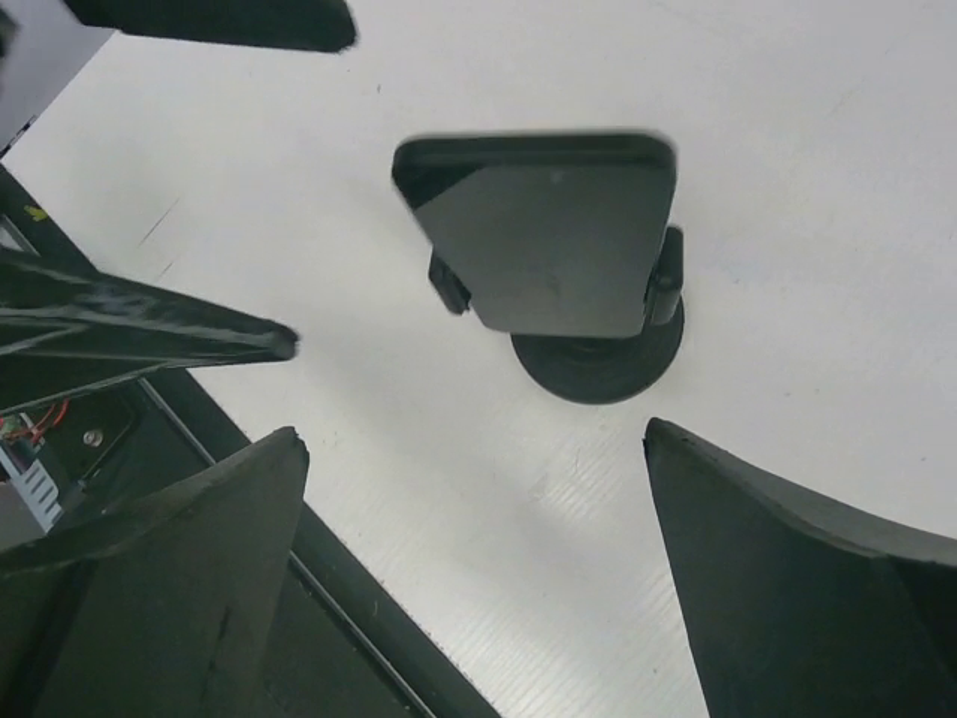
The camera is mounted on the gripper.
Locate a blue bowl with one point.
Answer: I'd need a view that shows the blue bowl, and this one doesn't.
Should the end effector go left or right so it's aligned with the phone stand seen at (598,371)? Use a full sentence.
Answer: To grasp the phone stand seen at (598,371), the jaws have to slide right.
